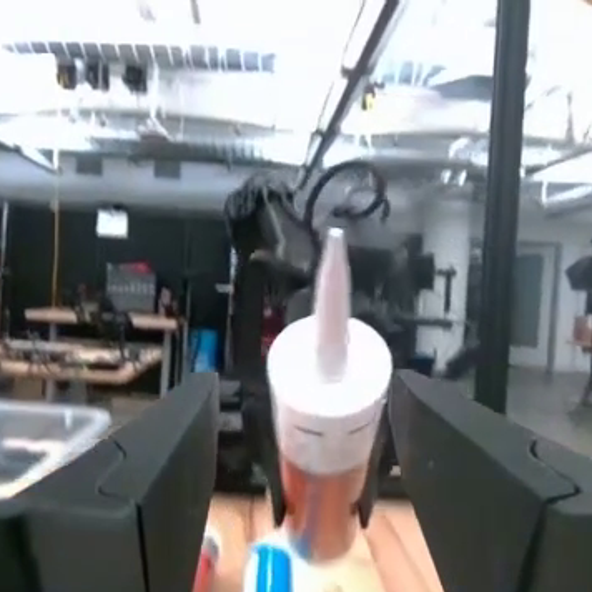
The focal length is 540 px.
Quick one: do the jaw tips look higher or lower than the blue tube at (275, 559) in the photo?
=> The jaw tips are higher in the photo.
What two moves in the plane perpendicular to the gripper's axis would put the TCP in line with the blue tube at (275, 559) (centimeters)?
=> Shift 0.3cm to the right and 32.0cm down.
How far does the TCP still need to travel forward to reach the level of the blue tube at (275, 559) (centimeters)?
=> 27.3cm ahead.
